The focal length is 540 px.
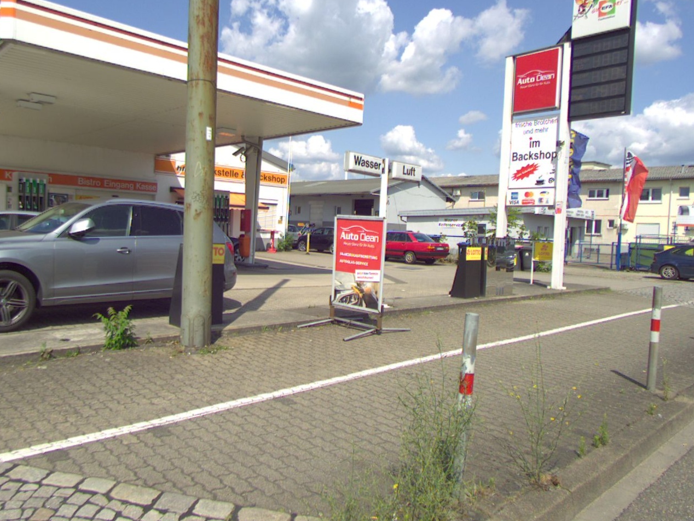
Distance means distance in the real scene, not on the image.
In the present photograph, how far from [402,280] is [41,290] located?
36.4 ft

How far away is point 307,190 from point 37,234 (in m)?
53.3

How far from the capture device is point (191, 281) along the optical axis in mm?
5660

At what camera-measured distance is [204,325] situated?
18.7ft

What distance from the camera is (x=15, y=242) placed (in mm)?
6031

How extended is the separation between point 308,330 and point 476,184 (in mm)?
62521

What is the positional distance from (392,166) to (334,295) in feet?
8.77

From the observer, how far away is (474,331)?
7.98 metres

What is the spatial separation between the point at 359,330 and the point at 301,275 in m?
8.58

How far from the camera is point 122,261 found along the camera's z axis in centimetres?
701

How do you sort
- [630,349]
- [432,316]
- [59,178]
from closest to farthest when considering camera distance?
[630,349]
[432,316]
[59,178]

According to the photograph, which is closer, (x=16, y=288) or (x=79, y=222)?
(x=16, y=288)

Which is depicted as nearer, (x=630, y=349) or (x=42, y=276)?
(x=42, y=276)

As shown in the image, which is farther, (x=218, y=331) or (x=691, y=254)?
(x=691, y=254)

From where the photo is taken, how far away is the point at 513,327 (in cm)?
854

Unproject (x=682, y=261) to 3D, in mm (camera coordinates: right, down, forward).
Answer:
(12683, -7, 22701)

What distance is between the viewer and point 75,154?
67.3 feet

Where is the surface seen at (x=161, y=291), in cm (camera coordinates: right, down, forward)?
(-263, 42, 746)

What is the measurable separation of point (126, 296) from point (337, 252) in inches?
118

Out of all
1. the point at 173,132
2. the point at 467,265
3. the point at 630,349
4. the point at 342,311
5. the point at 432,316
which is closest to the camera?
the point at 630,349

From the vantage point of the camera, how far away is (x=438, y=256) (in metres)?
24.9

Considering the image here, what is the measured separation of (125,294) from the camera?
7.09m

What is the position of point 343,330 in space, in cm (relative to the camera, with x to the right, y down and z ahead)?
(-5, 89, 730)
